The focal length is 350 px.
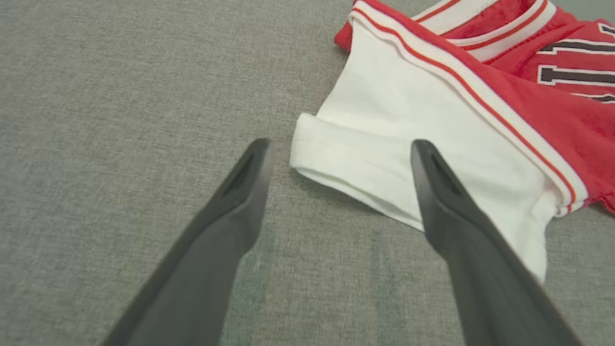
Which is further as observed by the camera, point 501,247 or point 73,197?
point 73,197

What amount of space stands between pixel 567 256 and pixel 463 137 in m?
0.074

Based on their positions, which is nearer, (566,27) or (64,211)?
(64,211)

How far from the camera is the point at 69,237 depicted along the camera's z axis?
138 millimetres

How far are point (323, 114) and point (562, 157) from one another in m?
0.124

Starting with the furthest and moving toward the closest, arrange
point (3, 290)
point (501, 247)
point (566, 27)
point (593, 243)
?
1. point (566, 27)
2. point (593, 243)
3. point (3, 290)
4. point (501, 247)

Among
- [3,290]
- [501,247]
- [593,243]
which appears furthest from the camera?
[593,243]

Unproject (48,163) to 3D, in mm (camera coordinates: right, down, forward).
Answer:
(-111, -4, 151)

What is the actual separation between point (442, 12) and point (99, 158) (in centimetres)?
20.9

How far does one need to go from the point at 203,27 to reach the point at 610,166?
0.804 ft

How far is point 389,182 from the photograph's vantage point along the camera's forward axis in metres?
0.150

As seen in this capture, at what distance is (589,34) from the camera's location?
0.624 feet

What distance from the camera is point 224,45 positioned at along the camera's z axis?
20.0 cm

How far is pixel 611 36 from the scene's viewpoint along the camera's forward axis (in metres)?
0.188

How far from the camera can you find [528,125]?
171 mm

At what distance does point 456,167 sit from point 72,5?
243 millimetres

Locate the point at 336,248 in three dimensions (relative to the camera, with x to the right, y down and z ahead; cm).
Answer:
(1.3, 3.1, 14.8)

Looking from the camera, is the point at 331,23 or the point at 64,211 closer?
the point at 64,211

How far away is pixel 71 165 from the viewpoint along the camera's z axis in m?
0.152

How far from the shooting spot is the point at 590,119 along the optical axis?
0.171 meters

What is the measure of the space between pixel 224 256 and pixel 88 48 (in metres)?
0.174

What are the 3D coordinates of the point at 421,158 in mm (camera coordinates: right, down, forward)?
(31, -4, 92)

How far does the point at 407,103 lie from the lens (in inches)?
6.86
